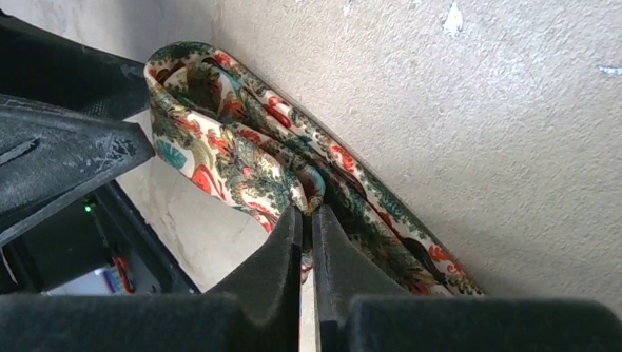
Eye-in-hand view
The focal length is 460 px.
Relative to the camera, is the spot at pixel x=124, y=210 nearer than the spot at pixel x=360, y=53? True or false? False
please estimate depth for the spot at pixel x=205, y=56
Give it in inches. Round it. The camera's distance to the spot at pixel x=205, y=56 comes out to 7 inches.
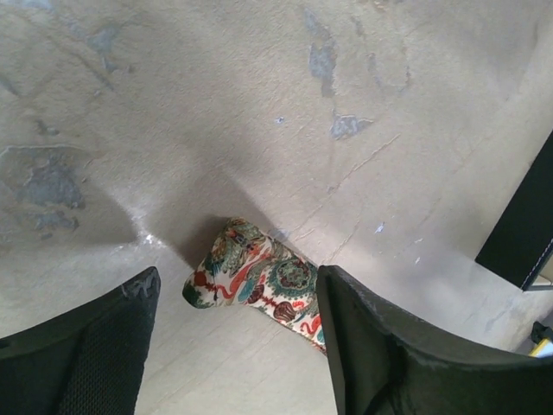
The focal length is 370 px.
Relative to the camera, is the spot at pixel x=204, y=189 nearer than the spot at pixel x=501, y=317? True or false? True
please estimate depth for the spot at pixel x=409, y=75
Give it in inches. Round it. The camera's distance to the spot at pixel x=409, y=75 comes out to 8 inches.
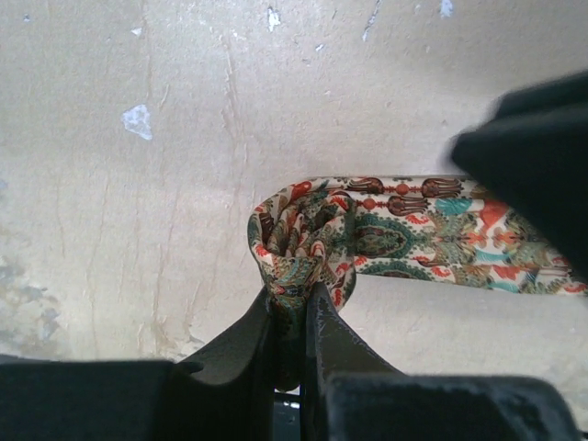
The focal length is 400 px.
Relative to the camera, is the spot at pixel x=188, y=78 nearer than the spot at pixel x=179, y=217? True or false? True
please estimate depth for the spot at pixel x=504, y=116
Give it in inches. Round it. The camera's distance to the spot at pixel x=504, y=116 comes out to 5 inches.
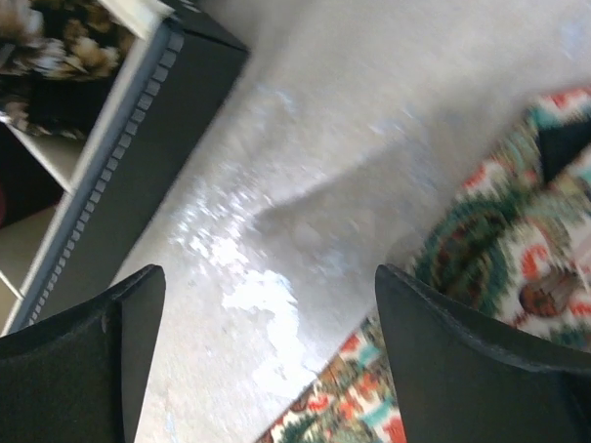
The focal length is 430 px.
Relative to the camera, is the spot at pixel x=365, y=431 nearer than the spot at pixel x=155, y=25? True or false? False
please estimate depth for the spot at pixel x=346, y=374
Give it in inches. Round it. The camera's distance to the spot at pixel x=346, y=374 comes out to 7 inches.
